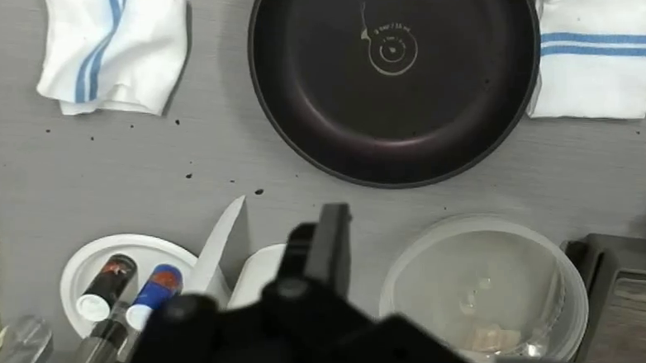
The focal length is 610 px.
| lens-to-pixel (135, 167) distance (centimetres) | 79.9 |
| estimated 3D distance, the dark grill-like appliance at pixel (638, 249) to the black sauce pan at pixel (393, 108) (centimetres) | 33.1 |
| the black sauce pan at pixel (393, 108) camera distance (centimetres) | 69.3 |
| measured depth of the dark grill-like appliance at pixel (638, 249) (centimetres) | 67.1 |
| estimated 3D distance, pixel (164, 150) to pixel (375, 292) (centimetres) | 32.7 |
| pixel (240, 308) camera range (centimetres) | 12.4 |
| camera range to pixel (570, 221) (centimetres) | 73.8 |
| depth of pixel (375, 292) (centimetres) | 81.7 |
